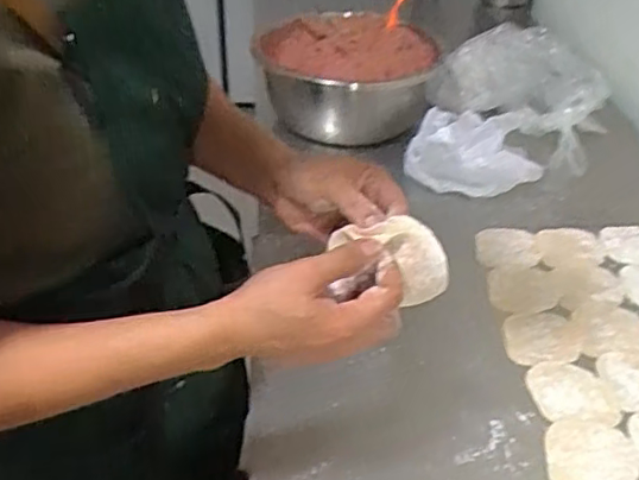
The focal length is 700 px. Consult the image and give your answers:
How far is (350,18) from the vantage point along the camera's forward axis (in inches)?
40.42

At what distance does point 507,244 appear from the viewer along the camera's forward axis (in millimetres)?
826

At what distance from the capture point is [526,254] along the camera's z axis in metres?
0.81

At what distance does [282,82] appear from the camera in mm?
960

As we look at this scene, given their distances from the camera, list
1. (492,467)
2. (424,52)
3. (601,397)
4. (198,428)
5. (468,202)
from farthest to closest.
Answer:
(424,52), (468,202), (198,428), (601,397), (492,467)

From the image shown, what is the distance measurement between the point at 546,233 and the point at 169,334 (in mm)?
549

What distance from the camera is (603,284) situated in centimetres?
77.8

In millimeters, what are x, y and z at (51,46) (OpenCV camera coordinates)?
(-156, -112, 412)

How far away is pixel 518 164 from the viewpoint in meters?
0.87

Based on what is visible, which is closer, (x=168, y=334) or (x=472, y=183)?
(x=168, y=334)

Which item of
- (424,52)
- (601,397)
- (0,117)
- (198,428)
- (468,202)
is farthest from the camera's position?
(424,52)

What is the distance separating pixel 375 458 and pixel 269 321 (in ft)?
0.75

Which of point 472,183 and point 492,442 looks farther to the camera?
point 472,183

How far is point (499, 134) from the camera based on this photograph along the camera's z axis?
34.36 inches

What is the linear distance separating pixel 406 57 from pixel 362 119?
12.5cm

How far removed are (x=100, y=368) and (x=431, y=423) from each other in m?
0.32

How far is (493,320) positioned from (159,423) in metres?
0.36

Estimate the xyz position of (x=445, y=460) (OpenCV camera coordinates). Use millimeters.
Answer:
(109, 190, 601)

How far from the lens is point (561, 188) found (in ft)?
2.98

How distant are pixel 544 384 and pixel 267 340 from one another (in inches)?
13.37

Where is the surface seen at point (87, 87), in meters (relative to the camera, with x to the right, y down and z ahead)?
(-0.142, -0.094, 0.433)

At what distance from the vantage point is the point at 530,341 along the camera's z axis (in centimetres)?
71.0

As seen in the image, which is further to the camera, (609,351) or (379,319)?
(609,351)
